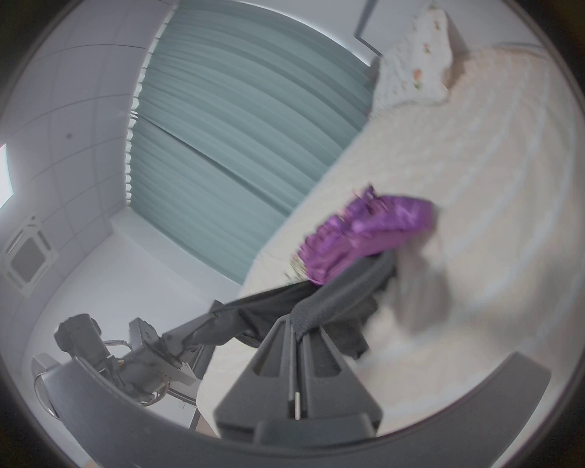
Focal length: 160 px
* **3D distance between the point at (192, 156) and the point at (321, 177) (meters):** 1.44
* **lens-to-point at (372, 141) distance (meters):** 0.61
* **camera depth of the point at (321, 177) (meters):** 1.46
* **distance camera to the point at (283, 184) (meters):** 1.55
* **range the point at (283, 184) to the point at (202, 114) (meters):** 1.13
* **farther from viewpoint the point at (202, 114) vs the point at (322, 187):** point at (202, 114)
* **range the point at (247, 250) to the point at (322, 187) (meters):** 1.58
